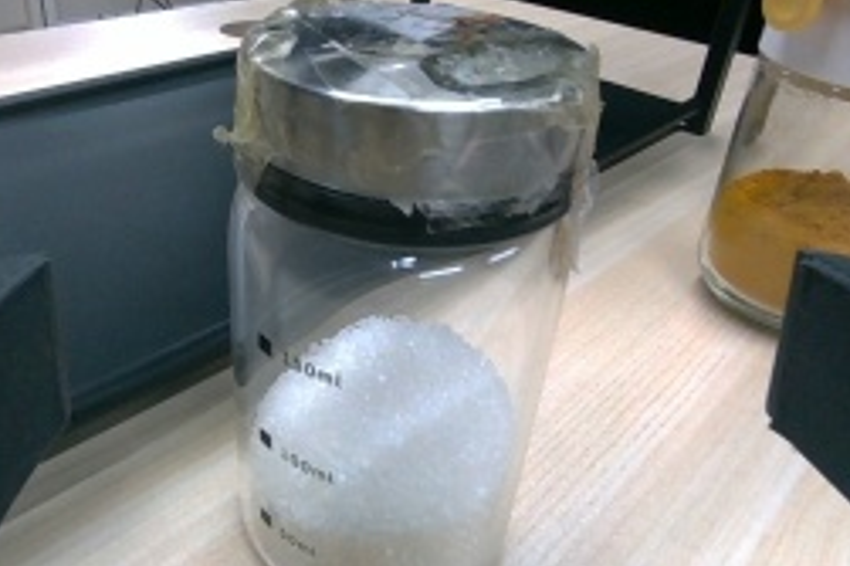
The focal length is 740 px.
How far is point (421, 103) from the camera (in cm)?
10.4
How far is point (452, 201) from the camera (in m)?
0.110
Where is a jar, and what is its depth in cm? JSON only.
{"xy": [411, 137], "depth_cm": 10.5}
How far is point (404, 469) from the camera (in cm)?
13.1
